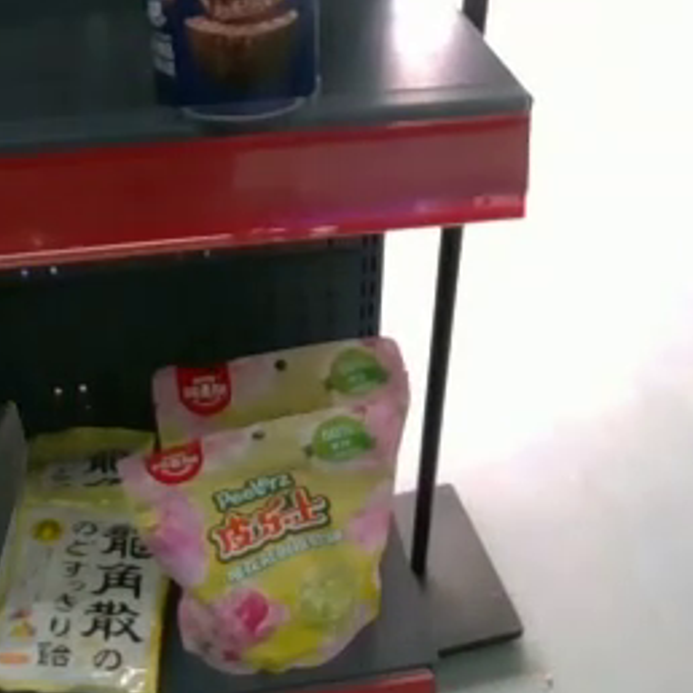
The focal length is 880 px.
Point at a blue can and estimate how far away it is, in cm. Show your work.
Position in the image: (232, 25)
Edges: (154, 51), (318, 51)
Span in the image = 318 - 154 = 164 px
Physical span: about 5.8 cm
Depth = focal length * physical span / span in the image = 880 * 5.8 / 164 = 31.1 cm
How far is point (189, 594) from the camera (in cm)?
58.7
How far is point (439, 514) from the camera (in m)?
1.312
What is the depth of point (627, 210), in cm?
183.3
